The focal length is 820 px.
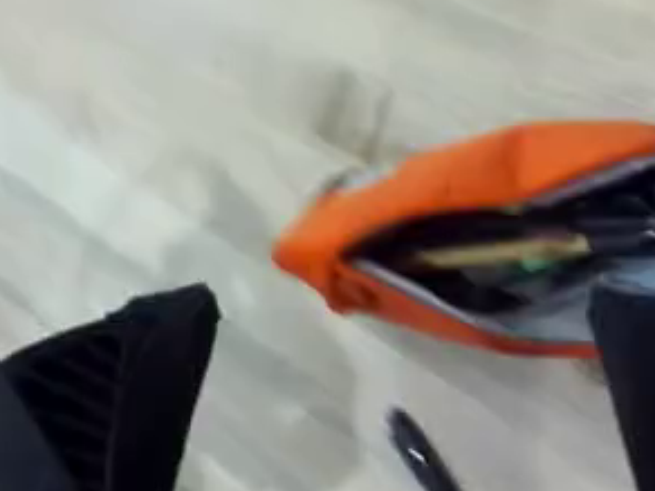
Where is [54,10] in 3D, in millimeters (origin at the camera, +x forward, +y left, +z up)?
(636, 203, 177)

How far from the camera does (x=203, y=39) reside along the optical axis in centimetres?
56.1

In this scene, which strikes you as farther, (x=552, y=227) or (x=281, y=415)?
(x=281, y=415)

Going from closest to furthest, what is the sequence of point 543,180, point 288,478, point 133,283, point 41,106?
point 543,180
point 288,478
point 133,283
point 41,106

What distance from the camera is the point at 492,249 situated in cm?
41.6

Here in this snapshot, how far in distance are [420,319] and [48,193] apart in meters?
0.365

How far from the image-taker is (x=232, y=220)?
54.9 cm

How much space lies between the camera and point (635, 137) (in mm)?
338

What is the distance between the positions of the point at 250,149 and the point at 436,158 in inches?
6.98

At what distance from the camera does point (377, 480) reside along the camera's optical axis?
1.621 feet

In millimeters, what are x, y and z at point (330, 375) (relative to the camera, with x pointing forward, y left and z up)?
(511, -3, -81)

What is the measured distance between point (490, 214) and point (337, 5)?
177 mm

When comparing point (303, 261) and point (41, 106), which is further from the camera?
point (41, 106)

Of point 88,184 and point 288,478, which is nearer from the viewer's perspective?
point 288,478

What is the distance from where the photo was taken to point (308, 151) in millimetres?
518

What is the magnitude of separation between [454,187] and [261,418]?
23.8 cm

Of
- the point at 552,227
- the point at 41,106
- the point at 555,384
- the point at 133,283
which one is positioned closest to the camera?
the point at 552,227

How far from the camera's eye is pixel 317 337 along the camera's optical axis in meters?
0.515

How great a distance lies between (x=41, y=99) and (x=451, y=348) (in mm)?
377

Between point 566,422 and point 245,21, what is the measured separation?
0.322m

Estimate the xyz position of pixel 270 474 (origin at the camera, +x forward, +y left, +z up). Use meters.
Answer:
(0.535, 0.036, -0.148)

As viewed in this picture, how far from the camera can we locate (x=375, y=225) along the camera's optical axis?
1.282 feet

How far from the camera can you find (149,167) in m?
0.587
